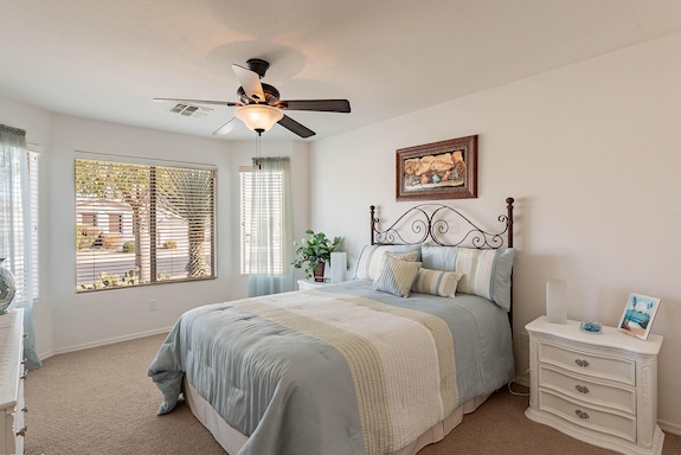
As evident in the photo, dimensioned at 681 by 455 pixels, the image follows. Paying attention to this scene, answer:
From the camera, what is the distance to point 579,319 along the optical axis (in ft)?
8.86

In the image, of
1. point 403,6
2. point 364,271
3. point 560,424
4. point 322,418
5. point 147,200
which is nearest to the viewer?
point 322,418

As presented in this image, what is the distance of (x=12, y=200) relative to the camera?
10.9 ft

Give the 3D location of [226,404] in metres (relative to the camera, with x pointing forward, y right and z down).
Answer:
(1.98, -0.64, 1.00)

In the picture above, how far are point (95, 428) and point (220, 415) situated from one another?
111cm

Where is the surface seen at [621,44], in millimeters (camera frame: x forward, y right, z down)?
(2431, 1934, -1259)

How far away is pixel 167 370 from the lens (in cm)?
256

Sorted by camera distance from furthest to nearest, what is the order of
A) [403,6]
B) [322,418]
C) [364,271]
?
[364,271]
[403,6]
[322,418]

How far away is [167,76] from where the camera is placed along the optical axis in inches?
113

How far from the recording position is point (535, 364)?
2.49 meters

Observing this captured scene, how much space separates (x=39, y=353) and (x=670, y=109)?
590 centimetres

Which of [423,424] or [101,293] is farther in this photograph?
[101,293]

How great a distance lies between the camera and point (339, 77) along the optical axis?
9.57ft

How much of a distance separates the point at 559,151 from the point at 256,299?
8.95ft

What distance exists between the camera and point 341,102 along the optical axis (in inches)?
93.3

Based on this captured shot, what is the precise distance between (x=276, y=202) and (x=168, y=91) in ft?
7.03

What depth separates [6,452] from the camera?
122 cm

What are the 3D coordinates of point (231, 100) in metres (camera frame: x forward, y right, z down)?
(3.44, -1.06, -1.24)

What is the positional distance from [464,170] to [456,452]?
235 centimetres

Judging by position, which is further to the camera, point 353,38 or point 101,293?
point 101,293

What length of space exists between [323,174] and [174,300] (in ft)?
8.71

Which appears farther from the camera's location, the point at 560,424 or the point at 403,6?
the point at 560,424

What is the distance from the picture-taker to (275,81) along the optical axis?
9.76 ft
